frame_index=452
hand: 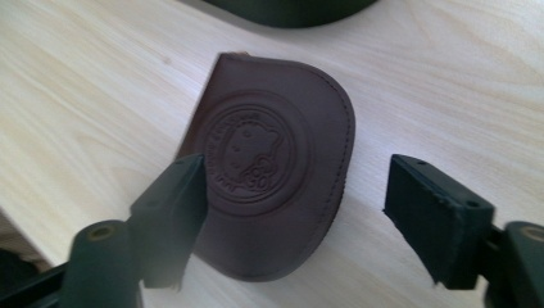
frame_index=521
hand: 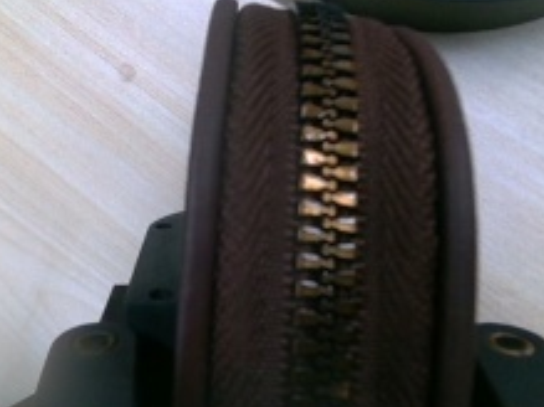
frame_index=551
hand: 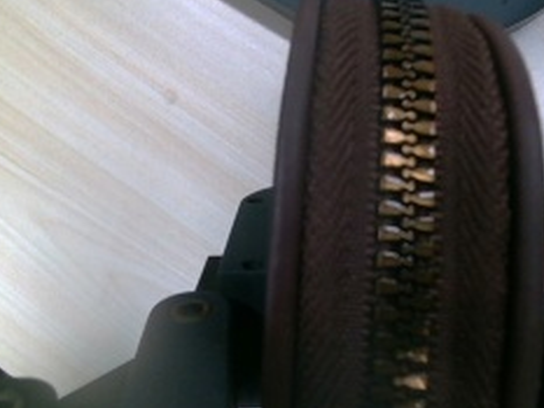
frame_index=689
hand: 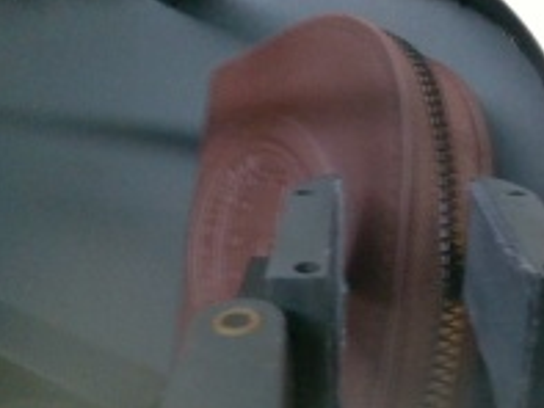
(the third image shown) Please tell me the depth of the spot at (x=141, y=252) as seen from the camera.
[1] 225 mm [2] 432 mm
1
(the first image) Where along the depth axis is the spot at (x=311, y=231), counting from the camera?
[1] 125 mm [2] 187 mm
1
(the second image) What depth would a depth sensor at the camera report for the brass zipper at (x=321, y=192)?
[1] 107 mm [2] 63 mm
2
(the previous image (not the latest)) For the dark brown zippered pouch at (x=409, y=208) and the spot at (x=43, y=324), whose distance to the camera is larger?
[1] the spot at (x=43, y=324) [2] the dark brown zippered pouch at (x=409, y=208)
1
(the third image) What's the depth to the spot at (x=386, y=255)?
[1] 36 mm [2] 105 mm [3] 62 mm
3
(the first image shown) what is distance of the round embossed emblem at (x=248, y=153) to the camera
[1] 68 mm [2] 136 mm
2
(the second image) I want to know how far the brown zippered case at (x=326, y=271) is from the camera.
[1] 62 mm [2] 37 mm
1
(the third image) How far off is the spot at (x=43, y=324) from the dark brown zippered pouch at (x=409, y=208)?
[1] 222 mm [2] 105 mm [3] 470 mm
1
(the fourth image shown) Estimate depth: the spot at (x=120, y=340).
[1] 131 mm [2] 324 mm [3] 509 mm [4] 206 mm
4
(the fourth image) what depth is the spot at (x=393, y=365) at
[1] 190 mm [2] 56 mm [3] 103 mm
3
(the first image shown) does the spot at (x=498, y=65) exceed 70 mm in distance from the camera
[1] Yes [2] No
1
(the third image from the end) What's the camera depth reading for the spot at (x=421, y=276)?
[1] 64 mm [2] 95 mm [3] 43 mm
1
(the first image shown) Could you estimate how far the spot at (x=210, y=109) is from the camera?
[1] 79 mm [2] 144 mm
2
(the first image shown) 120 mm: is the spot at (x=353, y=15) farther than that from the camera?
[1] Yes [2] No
1
